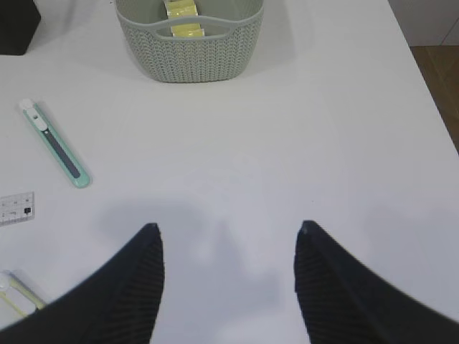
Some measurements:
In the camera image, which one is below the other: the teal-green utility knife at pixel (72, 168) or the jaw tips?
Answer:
the jaw tips
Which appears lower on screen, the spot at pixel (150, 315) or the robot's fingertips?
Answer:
the spot at pixel (150, 315)
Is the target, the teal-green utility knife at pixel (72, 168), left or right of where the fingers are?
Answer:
left
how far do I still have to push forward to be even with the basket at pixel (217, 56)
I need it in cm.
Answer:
28.2 cm
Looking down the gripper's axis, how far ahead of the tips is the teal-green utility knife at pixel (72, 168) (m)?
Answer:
0.214 m
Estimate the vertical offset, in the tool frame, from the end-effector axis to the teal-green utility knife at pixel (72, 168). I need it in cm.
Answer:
down by 7.7 cm
